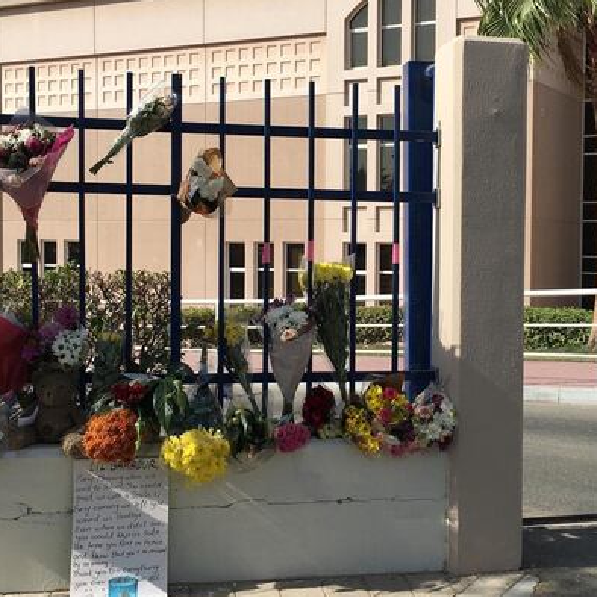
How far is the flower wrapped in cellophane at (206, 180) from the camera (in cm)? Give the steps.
Opposite edges: (207, 148), (207, 217)
Physical size ≈ 32.4 cm
Size in pixels = 217 - 148 = 69 px
Focal length ≈ 940 px
Depth = focal length × physical size / size in pixels = 940 × 32.4 / 69 = 441.4 cm
